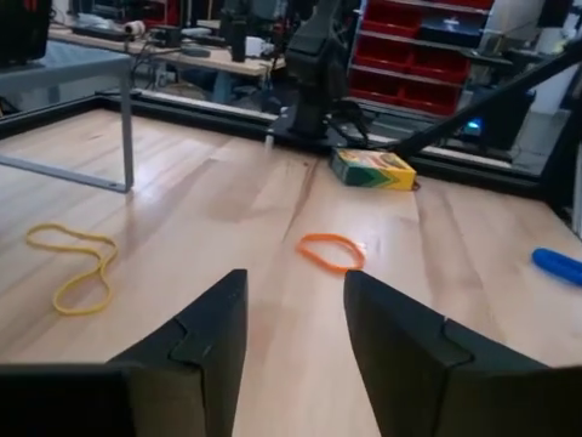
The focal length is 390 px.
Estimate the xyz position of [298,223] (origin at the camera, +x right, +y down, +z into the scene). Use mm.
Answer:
(7, 6, 407)

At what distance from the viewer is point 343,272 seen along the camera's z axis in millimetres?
344

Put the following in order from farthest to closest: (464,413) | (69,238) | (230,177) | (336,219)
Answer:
(230,177), (336,219), (69,238), (464,413)

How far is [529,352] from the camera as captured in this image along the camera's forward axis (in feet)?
0.967

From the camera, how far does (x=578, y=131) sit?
0.548 meters

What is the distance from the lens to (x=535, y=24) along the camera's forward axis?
3.469 metres

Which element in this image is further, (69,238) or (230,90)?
(230,90)

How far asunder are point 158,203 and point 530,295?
14.25 inches

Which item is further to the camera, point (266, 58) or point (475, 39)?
point (475, 39)

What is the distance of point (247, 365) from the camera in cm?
23.7

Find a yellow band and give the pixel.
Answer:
[100,262]

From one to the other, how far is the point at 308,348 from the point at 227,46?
2.171m

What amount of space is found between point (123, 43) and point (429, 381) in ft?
7.035

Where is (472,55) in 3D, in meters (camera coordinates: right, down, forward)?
(1.531, -1.384, 3.443)

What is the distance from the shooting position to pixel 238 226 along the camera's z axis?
38.4cm

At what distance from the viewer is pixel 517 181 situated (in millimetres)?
597

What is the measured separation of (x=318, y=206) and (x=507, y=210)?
10.63 inches

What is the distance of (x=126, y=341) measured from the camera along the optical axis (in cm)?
23.6
